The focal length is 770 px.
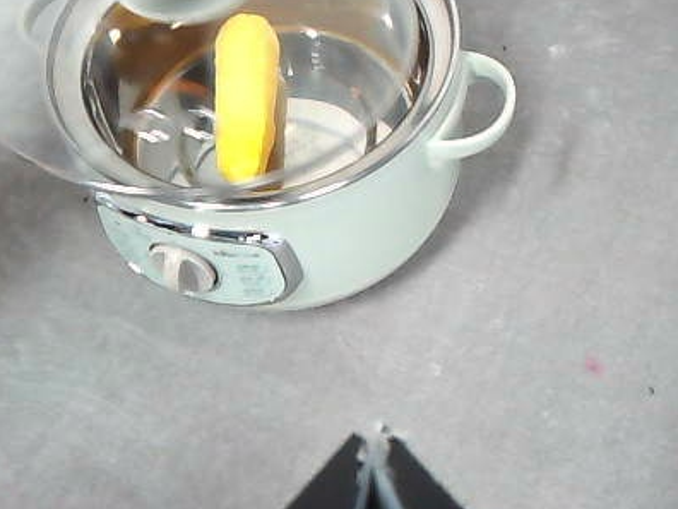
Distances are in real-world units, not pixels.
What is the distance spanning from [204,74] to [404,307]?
208 millimetres

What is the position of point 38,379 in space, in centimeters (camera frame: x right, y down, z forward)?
(-19.4, 8.1, 50.7)

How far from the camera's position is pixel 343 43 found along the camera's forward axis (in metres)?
0.518

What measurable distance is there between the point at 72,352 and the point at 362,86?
0.260 metres

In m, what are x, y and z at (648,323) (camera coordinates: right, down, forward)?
(0.198, 0.044, 0.484)

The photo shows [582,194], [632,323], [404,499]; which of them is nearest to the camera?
[404,499]

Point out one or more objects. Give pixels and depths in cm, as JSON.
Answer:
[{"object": "corn", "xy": [249, 95], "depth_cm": 48.4}]

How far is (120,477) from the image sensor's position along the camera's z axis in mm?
470

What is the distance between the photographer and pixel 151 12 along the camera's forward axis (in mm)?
454

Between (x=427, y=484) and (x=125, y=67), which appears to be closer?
(x=427, y=484)

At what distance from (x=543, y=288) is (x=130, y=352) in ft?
0.901

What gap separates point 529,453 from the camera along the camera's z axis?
17.77 inches

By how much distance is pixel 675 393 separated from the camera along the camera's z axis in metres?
0.460

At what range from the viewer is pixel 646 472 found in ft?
1.439

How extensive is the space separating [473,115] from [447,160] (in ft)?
0.506

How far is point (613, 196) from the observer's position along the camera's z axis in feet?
1.751

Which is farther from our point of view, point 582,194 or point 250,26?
point 582,194

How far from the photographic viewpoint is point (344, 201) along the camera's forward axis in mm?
410
